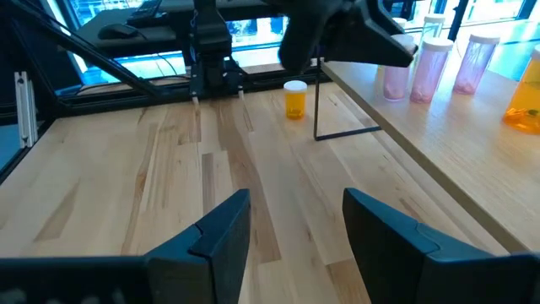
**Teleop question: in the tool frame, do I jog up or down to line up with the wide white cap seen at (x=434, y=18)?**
Move up.

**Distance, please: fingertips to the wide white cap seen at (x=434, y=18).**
35.5 centimetres.

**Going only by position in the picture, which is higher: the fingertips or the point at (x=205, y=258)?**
In the picture, the fingertips appear higher than the point at (x=205, y=258).

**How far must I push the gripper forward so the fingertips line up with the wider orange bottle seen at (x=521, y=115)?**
Roughly 14.5 centimetres.

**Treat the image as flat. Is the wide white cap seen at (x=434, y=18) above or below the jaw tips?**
The wide white cap seen at (x=434, y=18) appears above the jaw tips in the image.

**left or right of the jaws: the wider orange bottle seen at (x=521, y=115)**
Confirmed: right.

